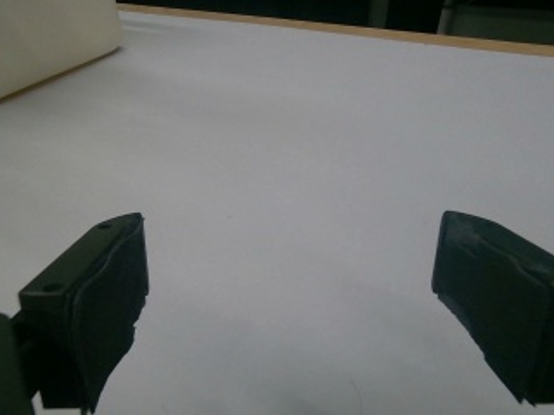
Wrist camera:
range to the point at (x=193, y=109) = 0.31 m
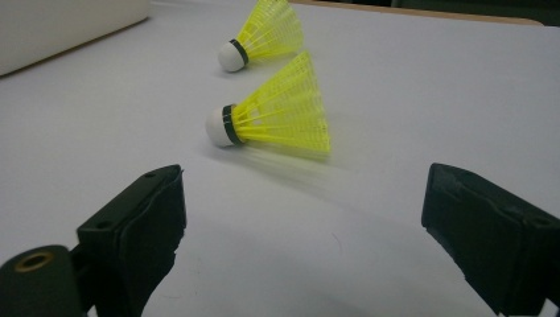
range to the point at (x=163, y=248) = 0.08 m
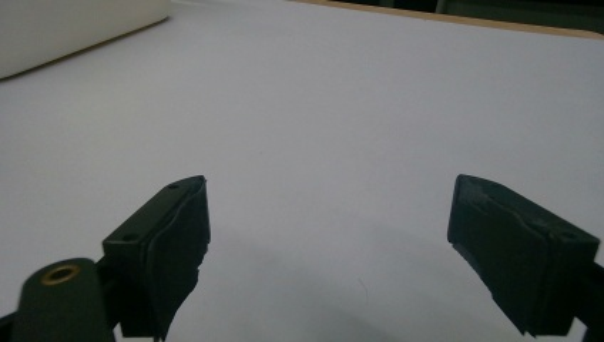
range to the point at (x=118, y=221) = 0.17 m
